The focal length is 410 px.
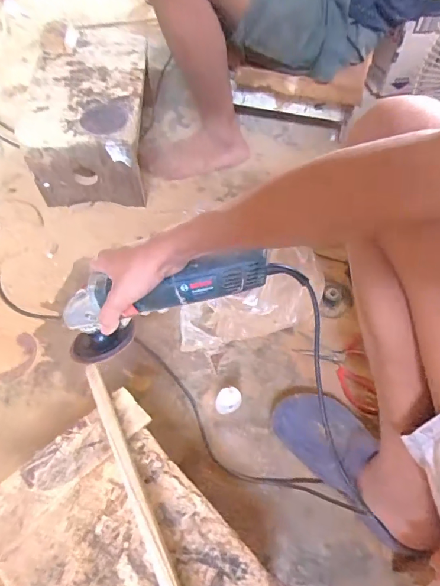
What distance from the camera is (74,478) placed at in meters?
0.491

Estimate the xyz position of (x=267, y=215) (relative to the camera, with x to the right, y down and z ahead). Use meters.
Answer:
(0.044, -0.074, 0.391)

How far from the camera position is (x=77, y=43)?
93.8 centimetres

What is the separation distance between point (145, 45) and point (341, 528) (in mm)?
1061

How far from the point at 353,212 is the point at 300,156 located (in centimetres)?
75.9

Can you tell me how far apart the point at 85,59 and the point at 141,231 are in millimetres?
396

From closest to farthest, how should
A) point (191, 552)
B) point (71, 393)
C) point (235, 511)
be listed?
1. point (191, 552)
2. point (235, 511)
3. point (71, 393)

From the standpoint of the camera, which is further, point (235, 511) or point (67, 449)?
point (235, 511)

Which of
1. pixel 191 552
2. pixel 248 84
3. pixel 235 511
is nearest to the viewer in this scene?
pixel 191 552

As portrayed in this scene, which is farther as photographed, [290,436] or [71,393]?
[71,393]

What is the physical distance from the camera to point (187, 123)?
1105 mm

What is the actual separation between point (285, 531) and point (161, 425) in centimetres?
24.8

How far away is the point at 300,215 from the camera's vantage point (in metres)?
0.384

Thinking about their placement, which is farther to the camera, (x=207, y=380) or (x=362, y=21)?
(x=362, y=21)

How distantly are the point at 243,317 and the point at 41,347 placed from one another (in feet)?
1.239

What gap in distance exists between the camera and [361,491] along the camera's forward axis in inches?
21.92

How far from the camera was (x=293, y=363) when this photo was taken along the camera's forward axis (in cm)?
75.8

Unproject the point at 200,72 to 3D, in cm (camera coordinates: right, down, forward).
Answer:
(-3.8, -44.0, 82.3)

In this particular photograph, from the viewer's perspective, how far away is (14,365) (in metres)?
0.741

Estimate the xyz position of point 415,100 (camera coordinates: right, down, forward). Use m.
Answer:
(0.186, -0.184, 0.393)

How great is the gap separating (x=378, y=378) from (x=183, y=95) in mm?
966

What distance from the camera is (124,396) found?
0.545 meters

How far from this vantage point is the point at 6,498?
477mm
